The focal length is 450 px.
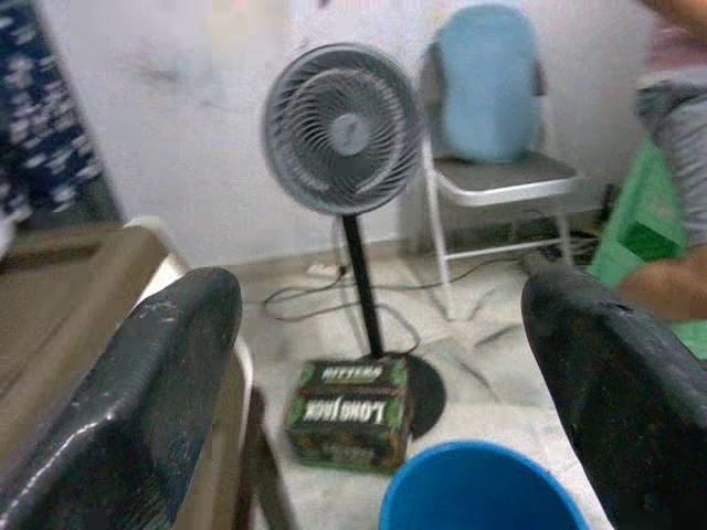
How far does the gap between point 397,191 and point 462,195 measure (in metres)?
0.48

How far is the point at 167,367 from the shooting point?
64mm

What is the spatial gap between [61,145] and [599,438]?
1.21 m

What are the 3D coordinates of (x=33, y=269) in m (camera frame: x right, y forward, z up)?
(-0.270, 0.376, -0.001)

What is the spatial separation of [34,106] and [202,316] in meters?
1.14

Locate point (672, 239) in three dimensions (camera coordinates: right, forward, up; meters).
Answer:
(0.695, 0.983, 0.064)

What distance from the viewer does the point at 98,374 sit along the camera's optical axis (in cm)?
6.0

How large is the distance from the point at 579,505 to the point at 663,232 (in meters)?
0.61

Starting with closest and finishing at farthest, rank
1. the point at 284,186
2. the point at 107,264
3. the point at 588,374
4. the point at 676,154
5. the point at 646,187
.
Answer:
the point at 588,374
the point at 107,264
the point at 284,186
the point at 676,154
the point at 646,187

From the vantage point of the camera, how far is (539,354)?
0.309 ft

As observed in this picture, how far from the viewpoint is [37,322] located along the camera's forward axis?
12.35 inches

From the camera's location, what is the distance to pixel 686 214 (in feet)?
2.63

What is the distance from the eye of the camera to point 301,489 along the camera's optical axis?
92.4cm

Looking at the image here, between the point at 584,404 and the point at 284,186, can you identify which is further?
the point at 284,186

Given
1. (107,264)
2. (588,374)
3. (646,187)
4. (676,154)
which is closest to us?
(588,374)

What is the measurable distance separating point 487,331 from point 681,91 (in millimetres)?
712

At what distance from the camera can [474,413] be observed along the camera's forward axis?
3.414ft

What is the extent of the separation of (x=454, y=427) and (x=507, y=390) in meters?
0.18

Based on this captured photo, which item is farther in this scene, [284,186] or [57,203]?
[57,203]

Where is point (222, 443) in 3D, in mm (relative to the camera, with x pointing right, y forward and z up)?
(-111, 376, -147)

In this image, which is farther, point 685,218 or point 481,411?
point 481,411

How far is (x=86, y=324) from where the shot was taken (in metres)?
0.29

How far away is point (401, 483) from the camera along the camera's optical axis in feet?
2.20
